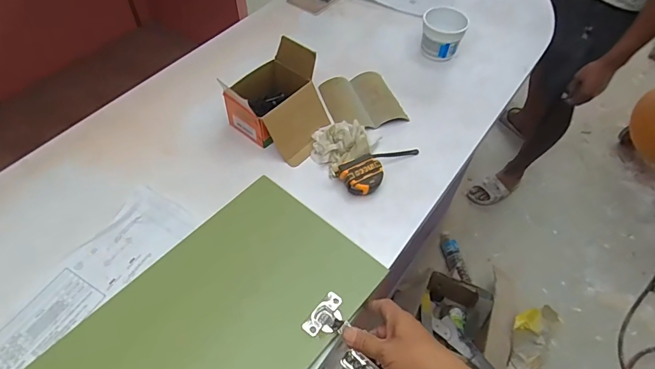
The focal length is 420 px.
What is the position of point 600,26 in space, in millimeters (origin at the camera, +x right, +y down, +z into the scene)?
(729, -422, 1115)

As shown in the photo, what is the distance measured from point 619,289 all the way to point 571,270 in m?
0.161

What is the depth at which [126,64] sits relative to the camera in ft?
7.418

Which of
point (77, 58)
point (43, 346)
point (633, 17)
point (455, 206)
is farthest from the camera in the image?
point (77, 58)

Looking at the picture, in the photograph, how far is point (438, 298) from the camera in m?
1.437

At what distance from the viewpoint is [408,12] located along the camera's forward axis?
976mm

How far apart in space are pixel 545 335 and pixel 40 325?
1.401 metres

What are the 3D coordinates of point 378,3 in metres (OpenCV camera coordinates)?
(0.122, -0.431, 0.995)

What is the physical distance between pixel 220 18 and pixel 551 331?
7.417 ft

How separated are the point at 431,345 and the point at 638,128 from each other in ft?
5.774

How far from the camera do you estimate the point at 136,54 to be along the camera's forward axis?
2275mm

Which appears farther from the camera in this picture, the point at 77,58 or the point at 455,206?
the point at 77,58

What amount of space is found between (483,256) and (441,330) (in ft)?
1.392

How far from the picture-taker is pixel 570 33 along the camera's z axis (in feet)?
4.015

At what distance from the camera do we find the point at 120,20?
212.6 centimetres

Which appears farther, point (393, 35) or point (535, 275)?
point (535, 275)

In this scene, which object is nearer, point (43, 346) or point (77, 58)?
point (43, 346)

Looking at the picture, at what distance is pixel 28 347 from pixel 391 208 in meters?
0.524

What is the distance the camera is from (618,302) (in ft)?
4.886

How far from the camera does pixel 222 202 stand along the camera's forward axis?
654 millimetres

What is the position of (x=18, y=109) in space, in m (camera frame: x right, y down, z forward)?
(-1.429, -0.348, 1.931)

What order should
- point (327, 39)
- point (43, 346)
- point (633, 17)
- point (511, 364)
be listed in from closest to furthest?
point (43, 346) < point (327, 39) < point (633, 17) < point (511, 364)

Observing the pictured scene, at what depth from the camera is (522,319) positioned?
51.09 inches
